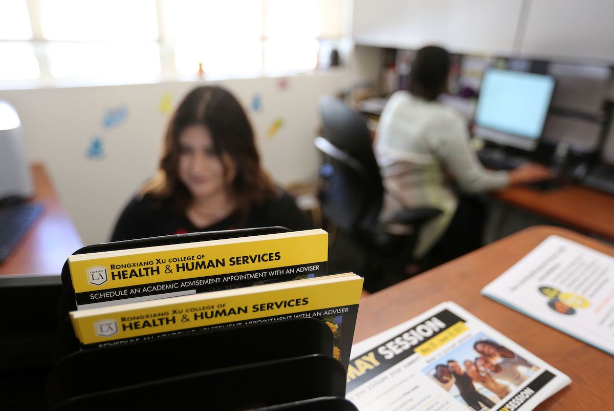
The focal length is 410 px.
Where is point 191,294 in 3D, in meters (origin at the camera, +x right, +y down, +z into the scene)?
(-0.11, 0.08, 0.38)

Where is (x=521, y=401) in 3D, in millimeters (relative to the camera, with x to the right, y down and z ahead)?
(295, 270, 563)

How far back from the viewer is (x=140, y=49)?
7.83 ft

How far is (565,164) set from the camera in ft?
6.36

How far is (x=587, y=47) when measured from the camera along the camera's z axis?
1.68 metres

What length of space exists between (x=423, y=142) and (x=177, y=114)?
111cm

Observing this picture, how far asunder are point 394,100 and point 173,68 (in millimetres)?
1372

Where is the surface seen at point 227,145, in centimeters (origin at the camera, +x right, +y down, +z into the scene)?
(-23, -17, 117)

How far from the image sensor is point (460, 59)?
2547 mm

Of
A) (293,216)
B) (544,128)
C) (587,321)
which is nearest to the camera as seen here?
(587,321)

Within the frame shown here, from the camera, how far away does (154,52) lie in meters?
2.43

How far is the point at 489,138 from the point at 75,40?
2285 mm

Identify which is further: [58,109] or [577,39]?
[58,109]

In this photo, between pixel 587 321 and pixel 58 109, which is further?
pixel 58 109

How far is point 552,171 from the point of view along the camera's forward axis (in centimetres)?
202

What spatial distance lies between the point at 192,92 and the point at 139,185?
1.43 metres

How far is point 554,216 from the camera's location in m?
1.60

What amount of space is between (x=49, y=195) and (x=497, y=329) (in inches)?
69.2

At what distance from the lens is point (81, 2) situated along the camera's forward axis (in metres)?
2.09

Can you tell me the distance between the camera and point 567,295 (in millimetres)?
785

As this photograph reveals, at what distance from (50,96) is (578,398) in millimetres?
2373

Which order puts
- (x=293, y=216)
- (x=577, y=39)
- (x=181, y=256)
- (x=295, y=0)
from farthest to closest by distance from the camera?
(x=295, y=0)
(x=577, y=39)
(x=293, y=216)
(x=181, y=256)

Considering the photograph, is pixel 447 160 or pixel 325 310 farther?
pixel 447 160
